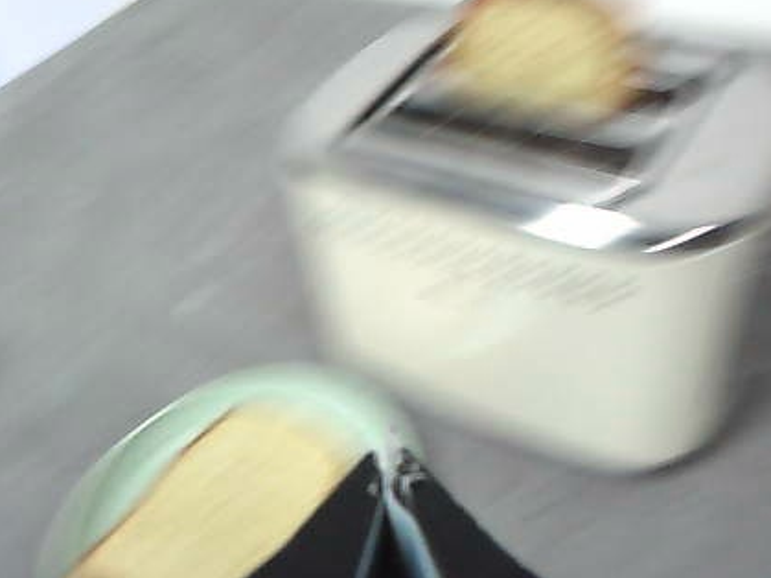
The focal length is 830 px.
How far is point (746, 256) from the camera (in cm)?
37.1
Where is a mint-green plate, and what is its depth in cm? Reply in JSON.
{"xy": [357, 407], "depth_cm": 51.3}
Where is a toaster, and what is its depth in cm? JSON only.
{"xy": [545, 278], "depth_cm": 38.7}
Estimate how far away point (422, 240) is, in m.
0.415
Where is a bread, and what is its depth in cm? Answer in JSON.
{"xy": [541, 46], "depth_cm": 42.2}
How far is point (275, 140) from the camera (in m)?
0.770
